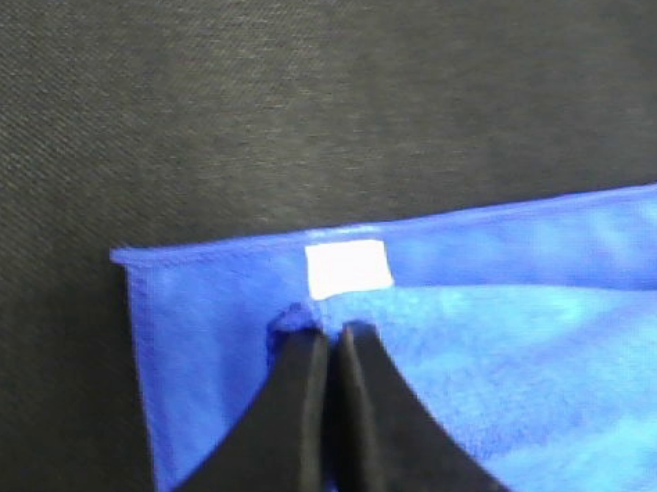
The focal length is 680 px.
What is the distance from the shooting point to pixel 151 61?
0.768 feet

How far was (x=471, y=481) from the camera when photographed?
7.4 cm

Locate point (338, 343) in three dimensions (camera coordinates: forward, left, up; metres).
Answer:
(0.109, -0.002, -0.015)

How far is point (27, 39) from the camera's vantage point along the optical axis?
221mm

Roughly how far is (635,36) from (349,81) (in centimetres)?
15.5

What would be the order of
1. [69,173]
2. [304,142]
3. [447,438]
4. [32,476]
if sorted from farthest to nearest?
[304,142] > [69,173] > [32,476] > [447,438]

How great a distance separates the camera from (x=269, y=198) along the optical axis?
228mm

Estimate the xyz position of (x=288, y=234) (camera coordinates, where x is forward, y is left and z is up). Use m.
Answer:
(0.221, 0.013, 0.004)

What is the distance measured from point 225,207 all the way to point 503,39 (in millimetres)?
151

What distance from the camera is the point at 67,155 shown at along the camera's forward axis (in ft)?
0.703

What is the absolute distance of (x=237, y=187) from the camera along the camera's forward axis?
9.04 inches

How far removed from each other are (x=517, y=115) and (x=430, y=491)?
0.767 feet

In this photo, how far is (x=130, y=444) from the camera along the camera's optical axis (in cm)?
19.2

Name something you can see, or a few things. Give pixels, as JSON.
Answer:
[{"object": "towel", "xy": [553, 351]}]

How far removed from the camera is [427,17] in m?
0.282

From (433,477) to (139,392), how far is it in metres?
0.139

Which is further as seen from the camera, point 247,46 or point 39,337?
point 247,46

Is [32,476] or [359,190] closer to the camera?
[32,476]
